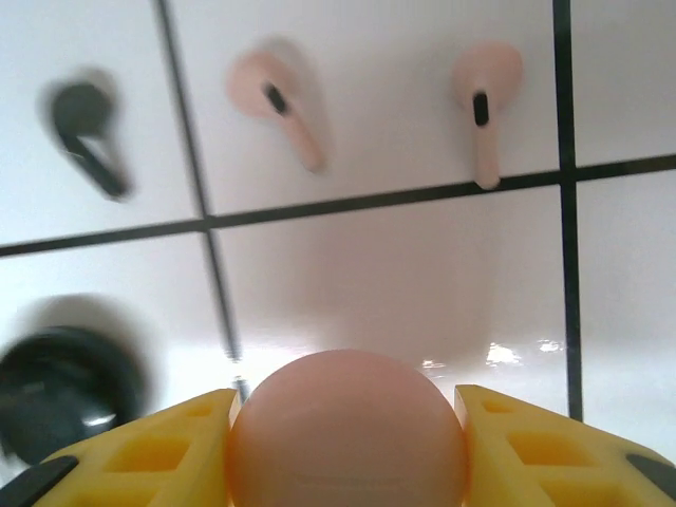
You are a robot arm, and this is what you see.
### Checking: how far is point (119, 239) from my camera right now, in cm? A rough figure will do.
Looks like 13 centimetres.

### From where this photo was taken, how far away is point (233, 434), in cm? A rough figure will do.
8 centimetres, roughly.

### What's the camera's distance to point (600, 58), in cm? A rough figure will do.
The depth is 10 centimetres.

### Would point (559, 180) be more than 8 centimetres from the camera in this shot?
yes

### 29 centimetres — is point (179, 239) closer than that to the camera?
yes

